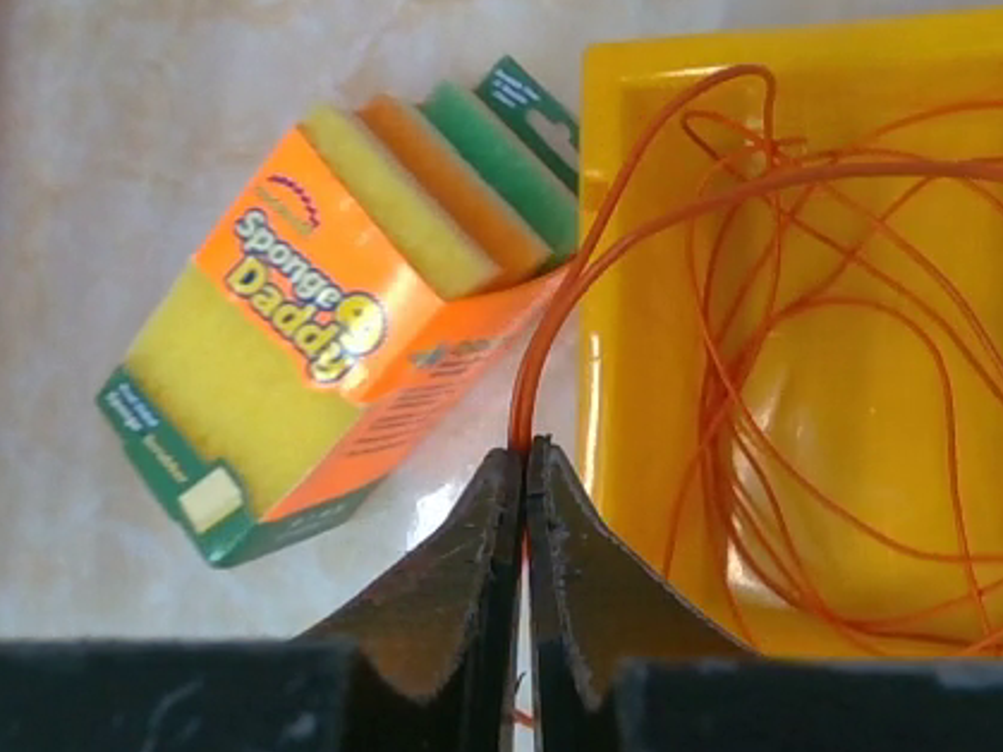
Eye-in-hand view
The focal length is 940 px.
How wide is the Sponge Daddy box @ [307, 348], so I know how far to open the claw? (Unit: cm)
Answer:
8.7cm.
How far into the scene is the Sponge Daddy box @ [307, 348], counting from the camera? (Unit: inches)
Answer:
10.3in.
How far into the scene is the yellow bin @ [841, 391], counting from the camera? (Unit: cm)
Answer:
26.7cm.
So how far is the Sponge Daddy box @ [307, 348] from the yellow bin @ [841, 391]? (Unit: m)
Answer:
0.151m.
